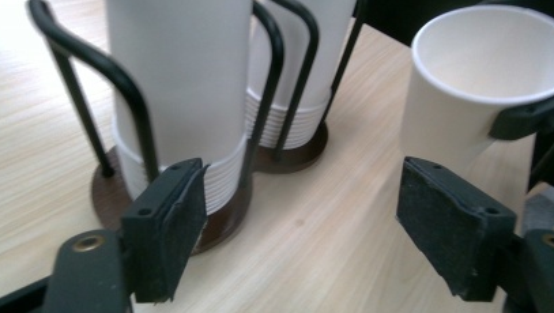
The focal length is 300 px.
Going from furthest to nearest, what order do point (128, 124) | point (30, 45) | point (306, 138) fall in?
point (30, 45) > point (306, 138) > point (128, 124)

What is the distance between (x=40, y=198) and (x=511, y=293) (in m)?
0.239

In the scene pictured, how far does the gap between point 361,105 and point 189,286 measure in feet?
0.860

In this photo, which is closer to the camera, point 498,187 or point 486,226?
point 486,226

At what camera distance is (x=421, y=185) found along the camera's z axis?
3.44 inches

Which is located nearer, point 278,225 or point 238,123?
point 238,123

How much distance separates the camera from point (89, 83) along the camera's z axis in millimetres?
265

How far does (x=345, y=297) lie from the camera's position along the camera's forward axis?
0.191 meters

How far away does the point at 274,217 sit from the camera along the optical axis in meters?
0.218

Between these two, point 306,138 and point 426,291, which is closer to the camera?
point 426,291

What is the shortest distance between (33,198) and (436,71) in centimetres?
27.1

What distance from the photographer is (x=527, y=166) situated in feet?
1.111

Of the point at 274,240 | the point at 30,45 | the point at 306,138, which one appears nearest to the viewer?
the point at 274,240

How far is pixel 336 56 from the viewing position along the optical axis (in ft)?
0.687

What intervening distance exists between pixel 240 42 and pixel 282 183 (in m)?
0.136

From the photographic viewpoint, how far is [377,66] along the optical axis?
1.362 ft

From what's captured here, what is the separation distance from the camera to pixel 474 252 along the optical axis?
0.220 ft

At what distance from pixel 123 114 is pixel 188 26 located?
0.062 m

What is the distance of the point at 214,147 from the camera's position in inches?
5.96

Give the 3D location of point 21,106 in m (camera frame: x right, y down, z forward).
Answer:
(-0.204, -0.040, 0.232)

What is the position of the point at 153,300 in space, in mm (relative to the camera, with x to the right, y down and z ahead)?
(-29, 34, 68)

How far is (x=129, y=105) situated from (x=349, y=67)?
34.3 centimetres

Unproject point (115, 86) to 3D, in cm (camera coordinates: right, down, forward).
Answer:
(-5.3, -2.3, 9.5)
